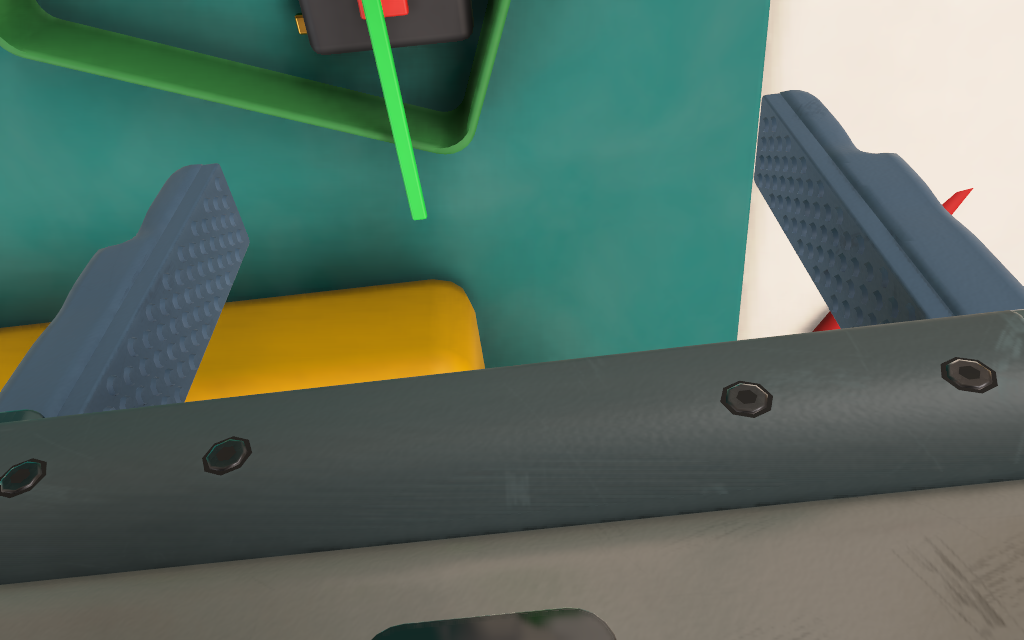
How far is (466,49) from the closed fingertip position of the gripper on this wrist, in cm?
10.0

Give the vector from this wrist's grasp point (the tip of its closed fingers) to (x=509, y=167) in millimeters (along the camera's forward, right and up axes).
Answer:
(110, 3, 23)

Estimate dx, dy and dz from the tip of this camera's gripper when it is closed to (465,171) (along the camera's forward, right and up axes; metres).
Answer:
(0.110, -0.013, 0.022)

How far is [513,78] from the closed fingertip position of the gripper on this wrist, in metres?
0.101

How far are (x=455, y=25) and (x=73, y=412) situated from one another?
6.45 inches

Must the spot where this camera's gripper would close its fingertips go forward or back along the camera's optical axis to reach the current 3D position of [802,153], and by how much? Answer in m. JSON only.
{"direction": "back", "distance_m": 0.027}

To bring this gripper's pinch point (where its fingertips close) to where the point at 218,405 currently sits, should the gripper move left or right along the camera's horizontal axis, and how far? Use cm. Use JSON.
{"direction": "left", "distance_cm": 2.7}

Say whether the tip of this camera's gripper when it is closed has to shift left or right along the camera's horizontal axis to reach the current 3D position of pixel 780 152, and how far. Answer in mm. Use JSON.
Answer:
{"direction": "right", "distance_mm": 55}

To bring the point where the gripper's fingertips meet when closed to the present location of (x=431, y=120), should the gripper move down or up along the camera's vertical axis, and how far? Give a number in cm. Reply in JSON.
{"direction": "up", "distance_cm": 3.4}

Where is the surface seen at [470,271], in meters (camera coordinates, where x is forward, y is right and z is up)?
(0.299, -0.016, 0.019)

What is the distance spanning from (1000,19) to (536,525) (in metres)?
0.271

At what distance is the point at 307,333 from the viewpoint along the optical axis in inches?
10.91

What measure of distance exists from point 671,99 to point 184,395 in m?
0.190

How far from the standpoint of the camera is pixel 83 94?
0.810 ft

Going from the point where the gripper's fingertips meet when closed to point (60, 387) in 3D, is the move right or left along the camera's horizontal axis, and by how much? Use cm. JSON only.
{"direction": "left", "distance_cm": 5.8}

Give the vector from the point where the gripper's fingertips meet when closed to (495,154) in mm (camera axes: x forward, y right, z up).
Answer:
(106, -2, 27)

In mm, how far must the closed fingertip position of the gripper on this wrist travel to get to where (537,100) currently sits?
104

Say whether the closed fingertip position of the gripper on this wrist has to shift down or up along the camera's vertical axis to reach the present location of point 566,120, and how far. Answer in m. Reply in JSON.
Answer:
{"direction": "up", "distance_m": 0.037}

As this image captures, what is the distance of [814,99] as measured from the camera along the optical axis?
14.7 centimetres

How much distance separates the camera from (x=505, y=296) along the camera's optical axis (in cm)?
30.7
